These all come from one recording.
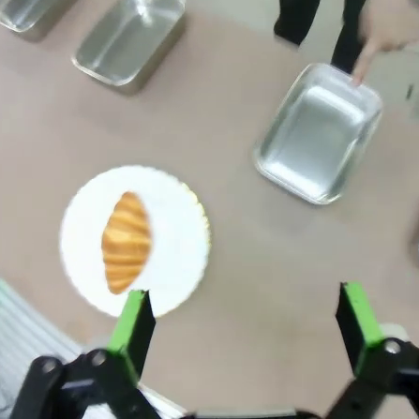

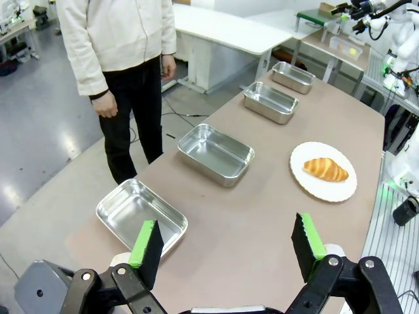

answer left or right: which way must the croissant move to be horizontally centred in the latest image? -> Left
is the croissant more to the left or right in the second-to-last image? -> Left
